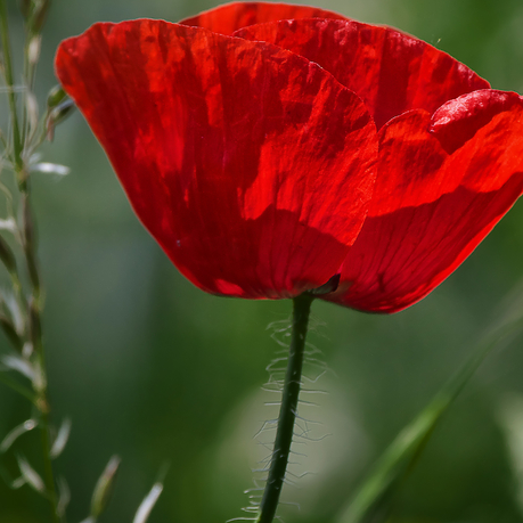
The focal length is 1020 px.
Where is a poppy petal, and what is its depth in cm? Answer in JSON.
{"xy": [228, 152], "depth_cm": 13.3}
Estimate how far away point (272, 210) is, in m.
0.135
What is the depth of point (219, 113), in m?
0.132
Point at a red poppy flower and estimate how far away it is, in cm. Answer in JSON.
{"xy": [310, 148], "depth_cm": 13.2}
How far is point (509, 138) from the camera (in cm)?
13.1
